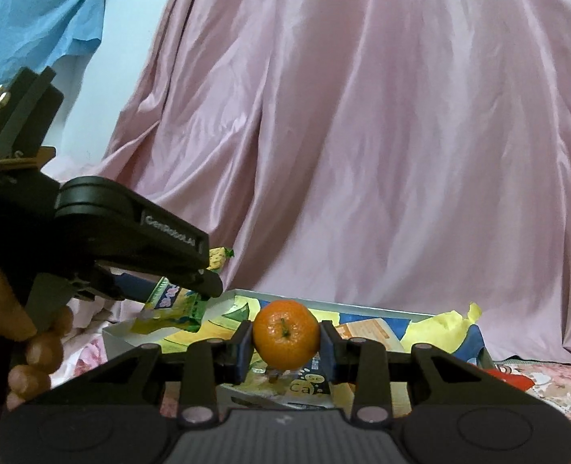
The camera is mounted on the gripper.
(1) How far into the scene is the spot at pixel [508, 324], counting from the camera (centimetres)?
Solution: About 38.4 centimetres
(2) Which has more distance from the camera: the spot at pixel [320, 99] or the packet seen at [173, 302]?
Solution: The spot at pixel [320, 99]
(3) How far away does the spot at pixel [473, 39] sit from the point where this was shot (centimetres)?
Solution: About 32.5 centimetres
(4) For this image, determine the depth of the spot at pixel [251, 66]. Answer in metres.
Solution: About 0.498 metres
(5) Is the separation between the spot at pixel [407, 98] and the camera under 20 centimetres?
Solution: No
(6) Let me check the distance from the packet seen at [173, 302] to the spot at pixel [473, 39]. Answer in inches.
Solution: About 21.0 inches
